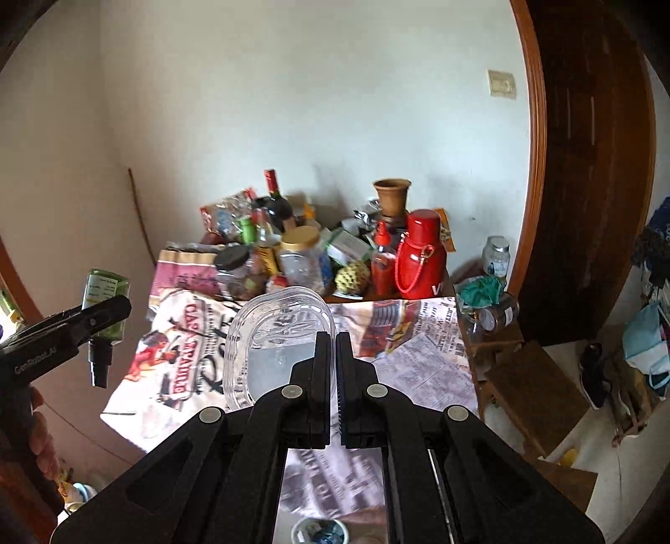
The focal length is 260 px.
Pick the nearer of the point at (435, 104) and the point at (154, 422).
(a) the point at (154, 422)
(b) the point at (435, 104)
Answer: a
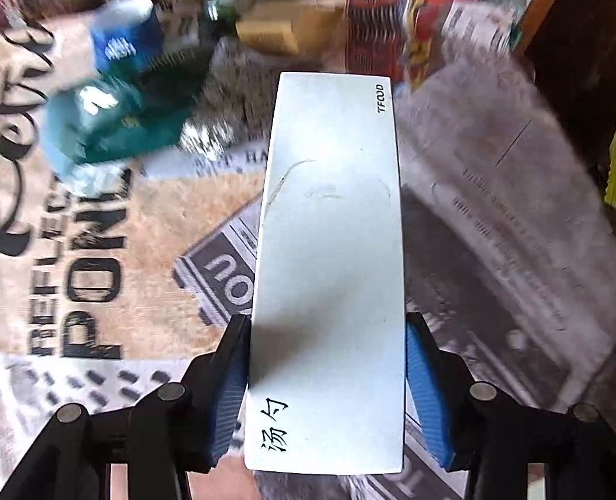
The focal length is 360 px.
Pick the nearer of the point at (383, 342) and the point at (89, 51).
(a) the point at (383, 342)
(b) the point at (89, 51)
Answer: a
